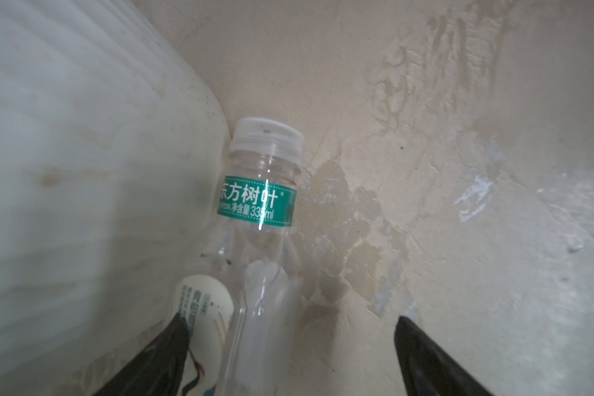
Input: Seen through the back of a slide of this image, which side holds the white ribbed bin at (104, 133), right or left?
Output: right
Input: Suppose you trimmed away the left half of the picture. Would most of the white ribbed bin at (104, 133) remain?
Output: no
